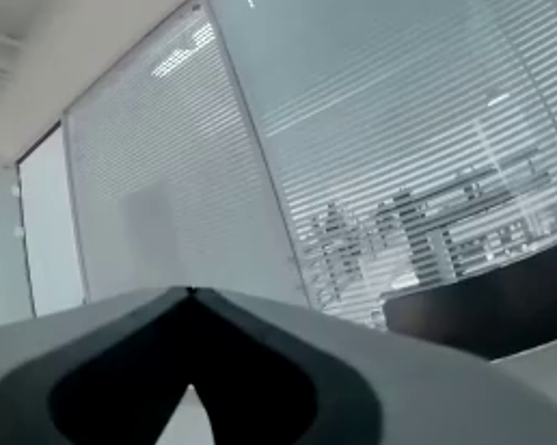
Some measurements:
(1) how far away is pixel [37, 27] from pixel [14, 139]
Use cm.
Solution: 96.3
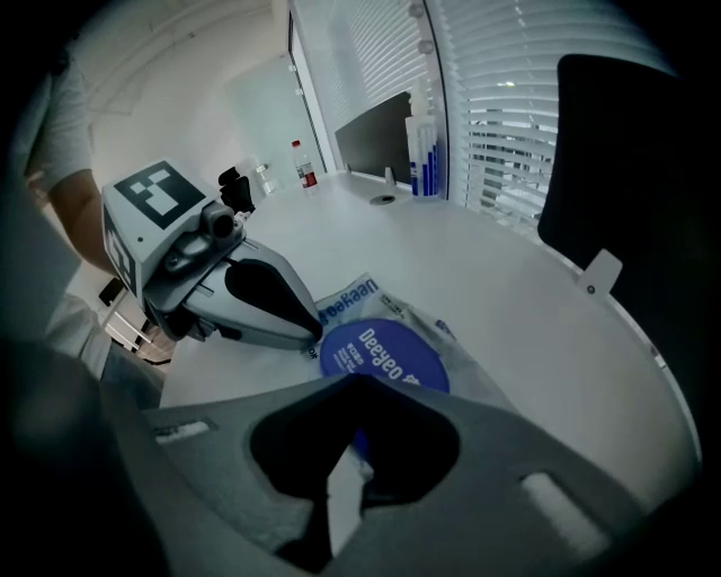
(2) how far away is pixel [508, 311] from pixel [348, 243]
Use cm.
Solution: 23.9
